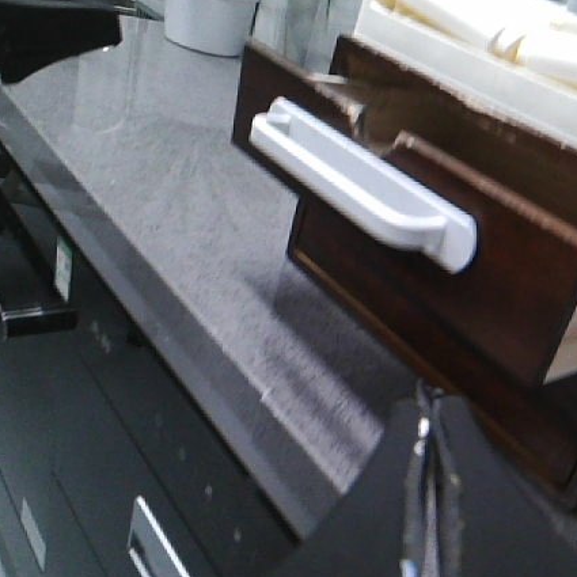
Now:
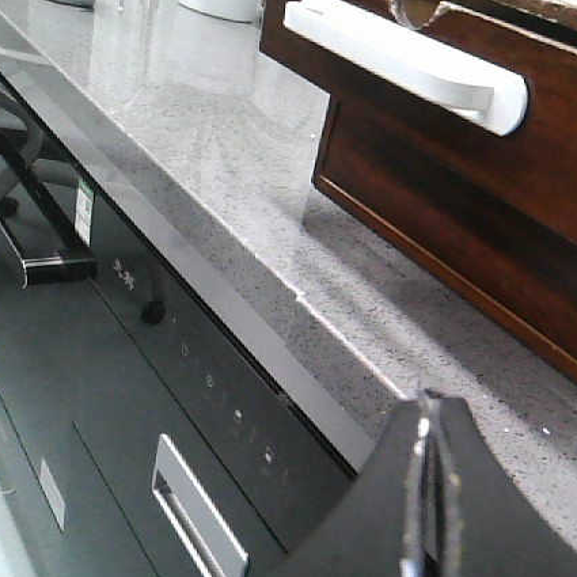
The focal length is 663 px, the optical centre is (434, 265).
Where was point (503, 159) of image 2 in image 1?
[456, 291]
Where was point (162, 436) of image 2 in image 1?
[137, 499]
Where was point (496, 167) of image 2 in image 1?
[450, 297]
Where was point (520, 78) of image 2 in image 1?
[471, 218]
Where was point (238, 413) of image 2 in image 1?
[209, 489]
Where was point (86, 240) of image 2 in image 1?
[65, 297]
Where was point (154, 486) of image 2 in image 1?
[129, 545]
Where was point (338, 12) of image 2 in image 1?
[303, 129]
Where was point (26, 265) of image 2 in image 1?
[6, 317]
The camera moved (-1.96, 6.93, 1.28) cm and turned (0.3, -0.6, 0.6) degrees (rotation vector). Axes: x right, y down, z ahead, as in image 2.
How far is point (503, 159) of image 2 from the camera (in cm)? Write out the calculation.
Match in image 1: (456, 291)
Lens distortion: small
With the camera's turn undone = (456, 291) rotated by (-0.3, 0.6, -0.6) degrees = (463, 294)
Disparity in y = 294 − 159 = 135 px
Pixels from centre = 294 − 265 = 29 px
Depth = (focal length × move down − pixels from centre × move ahead) ÷ disparity = (663 × 6.93 − 29 × 1.28) ÷ 135 = (4594.59 − 37.12) ÷ 135 = 4557.47 ÷ 135 = 33.8 cm
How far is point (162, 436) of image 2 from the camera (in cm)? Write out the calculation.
Match in image 1: (137, 499)
Lens distortion: small
With the camera's turn undone = (137, 499) rotated by (-0.3, 0.6, -0.6) degrees = (147, 505)
Disparity in y = 505 − 436 = 69 px
Pixels from centre = 505 − 265 = 240 px
Depth = (focal length × move down − pixels from centre × move ahead) ÷ disparity = (663 × 6.93 − 240 × 1.28) ÷ 69 = (4594.59 − 307.2) ÷ 69 = 4287.39 ÷ 69 = 62.1 cm
